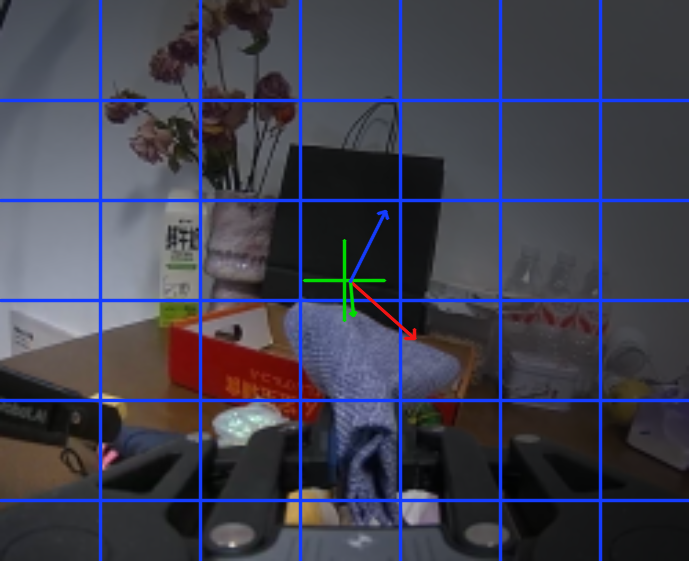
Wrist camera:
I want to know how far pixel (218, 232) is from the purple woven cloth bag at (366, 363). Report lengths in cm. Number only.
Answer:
61.3
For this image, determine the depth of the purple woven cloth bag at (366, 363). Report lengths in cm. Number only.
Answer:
13.1
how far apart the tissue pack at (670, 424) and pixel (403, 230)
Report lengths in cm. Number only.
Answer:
45.2
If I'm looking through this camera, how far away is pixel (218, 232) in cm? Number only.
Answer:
69.4
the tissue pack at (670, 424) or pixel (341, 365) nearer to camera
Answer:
pixel (341, 365)
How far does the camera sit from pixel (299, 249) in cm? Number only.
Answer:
67.1
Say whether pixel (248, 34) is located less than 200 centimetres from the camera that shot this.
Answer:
yes
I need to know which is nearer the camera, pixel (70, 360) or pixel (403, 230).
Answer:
pixel (70, 360)
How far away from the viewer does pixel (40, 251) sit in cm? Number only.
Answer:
101.8
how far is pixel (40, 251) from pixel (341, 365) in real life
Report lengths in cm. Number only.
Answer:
124.9
